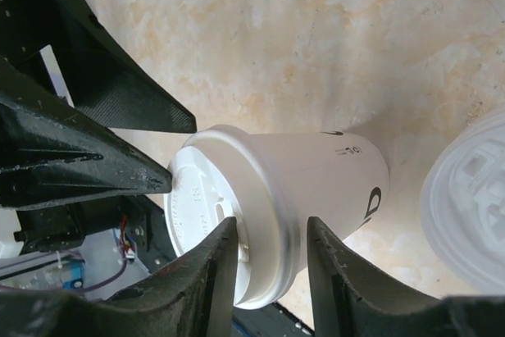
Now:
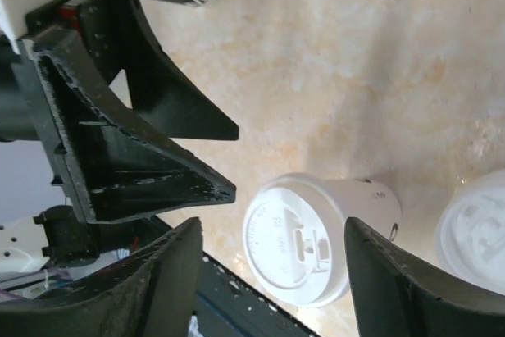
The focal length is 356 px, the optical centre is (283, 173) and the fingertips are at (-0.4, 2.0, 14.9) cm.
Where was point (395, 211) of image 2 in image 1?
[378, 171]
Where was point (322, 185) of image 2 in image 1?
[245, 141]
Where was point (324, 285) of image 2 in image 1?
[248, 281]
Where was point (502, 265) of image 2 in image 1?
out of view
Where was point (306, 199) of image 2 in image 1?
[219, 161]
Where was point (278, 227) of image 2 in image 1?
[198, 201]
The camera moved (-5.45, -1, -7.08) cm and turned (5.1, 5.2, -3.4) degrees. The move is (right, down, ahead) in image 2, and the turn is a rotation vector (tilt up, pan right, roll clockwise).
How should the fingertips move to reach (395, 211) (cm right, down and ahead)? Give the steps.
Same point in image 1: (378, 171)
Lens distortion: small
Without the rotation = (378, 171) rotated by (-5.1, -5.2, 3.4) degrees = (343, 207)
Shift in x = 343 - 395 = -52 px
Pixels from centre = 343 - 283 = 60 px
Depth = (focal length × move right - pixels from centre × move ahead) / shift = (356 × (-5.45) - 60 × (-7.08)) / (-52) = (-1940.2 - (-424.8)) / (-52) = -1515.4 / (-52) = 29.1 cm
Right of the camera = (x - centre x) × depth / focal length = (395 - 283) × 29.1 / 356 = 9.2 cm
Down from the camera = (y - centre y) × depth / focal length = (211 - 173) × 29.1 / 356 = 3.1 cm
Offset = (right, down, depth) - fingertips = (9.2, 3.1, 29.1) - (-0.4, 2.0, 14.9) = (9.6, 1.1, 14.2) cm
Is that point where the fingertips would close? no
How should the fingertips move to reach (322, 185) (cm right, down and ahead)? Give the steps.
Same point in image 1: (245, 141)
Lens distortion: small
Without the rotation = (245, 141) rotated by (-5.1, -5.2, 3.4) degrees = (213, 169)
Shift in x = 213 - 322 = -109 px
Pixels from centre = 213 - 283 = -70 px
Depth = (focal length × move right - pixels from centre × move ahead) / shift = (356 × (-5.45) - (-70) × (-7.08)) / (-109) = (-1940.2 - 495.6) / (-109) = -2435.8 / (-109) = 22.3 cm
Right of the camera = (x - centre x) × depth / focal length = (322 - 283) × 22.3 / 356 = 2.4 cm
Down from the camera = (y - centre y) × depth / focal length = (185 - 173) × 22.3 / 356 = 0.8 cm
Offset = (right, down, depth) - fingertips = (2.4, 0.8, 22.3) - (-0.4, 2.0, 14.9) = (2.8, -1.2, 7.4) cm
Is that point where the fingertips would close? no
